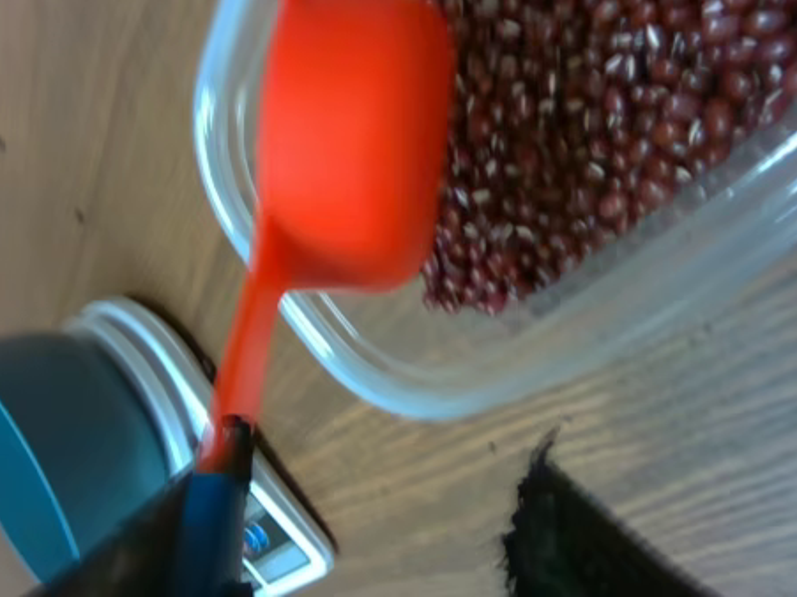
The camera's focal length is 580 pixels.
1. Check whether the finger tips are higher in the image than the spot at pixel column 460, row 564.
yes
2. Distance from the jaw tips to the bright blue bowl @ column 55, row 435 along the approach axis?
approx. 144 millimeters
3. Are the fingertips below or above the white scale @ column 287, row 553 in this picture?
above
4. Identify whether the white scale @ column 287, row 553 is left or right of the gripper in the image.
left
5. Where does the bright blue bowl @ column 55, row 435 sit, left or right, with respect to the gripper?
left
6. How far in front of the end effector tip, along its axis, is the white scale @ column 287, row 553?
approx. 158 millimeters
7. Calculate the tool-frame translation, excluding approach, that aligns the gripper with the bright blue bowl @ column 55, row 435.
left 159 millimeters, then down 112 millimeters
